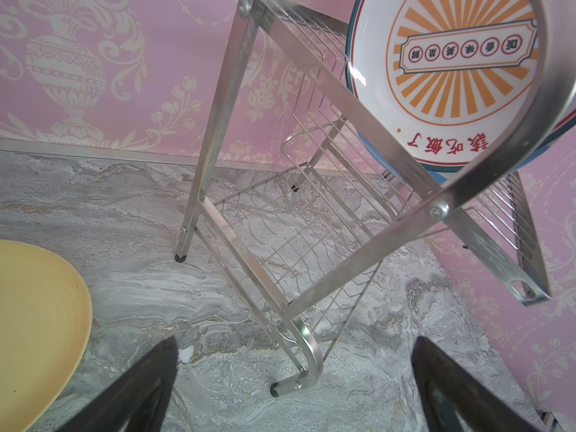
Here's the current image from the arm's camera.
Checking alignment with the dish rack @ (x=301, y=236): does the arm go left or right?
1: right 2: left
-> 1: right
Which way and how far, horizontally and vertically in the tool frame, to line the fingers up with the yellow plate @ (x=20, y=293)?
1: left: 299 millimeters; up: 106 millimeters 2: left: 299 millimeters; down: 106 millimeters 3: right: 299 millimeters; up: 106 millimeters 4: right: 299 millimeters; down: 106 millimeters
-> 2: left: 299 millimeters; down: 106 millimeters
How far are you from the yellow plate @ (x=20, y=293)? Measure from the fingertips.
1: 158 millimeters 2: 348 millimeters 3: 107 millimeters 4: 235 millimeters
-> 2: 348 millimeters
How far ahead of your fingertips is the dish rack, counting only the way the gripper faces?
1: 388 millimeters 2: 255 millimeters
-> 1: 388 millimeters
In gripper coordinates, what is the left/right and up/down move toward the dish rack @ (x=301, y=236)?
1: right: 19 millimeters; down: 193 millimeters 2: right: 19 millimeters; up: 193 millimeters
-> 1: right: 19 millimeters; down: 193 millimeters
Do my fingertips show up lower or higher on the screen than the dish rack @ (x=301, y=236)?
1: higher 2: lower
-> 2: lower
